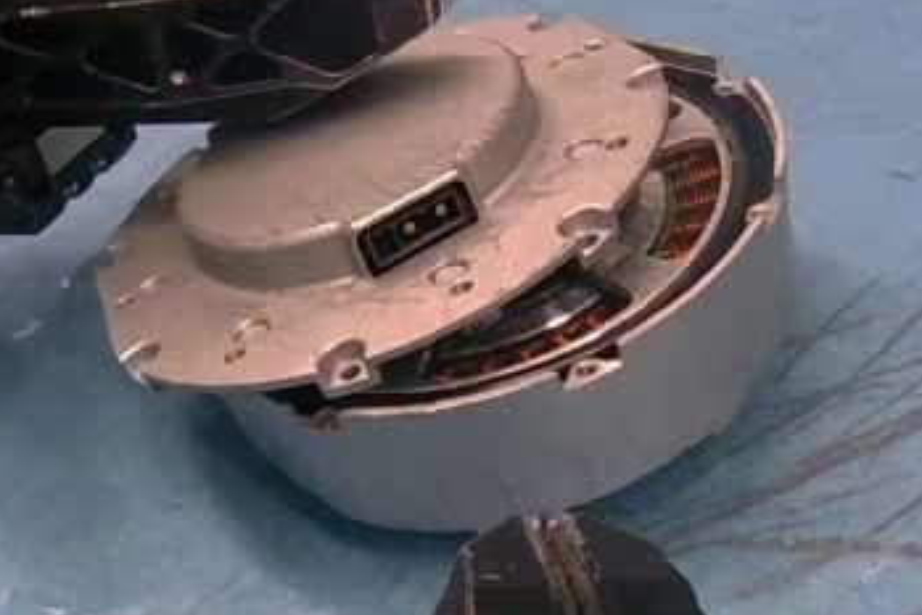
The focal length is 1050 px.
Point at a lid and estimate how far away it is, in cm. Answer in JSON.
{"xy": [387, 223], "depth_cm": 13.8}
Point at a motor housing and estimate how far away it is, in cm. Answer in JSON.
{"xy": [571, 423], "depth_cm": 13.2}
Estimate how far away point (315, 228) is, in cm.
14.0
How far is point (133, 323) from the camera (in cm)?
15.3
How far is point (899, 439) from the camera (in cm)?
15.1
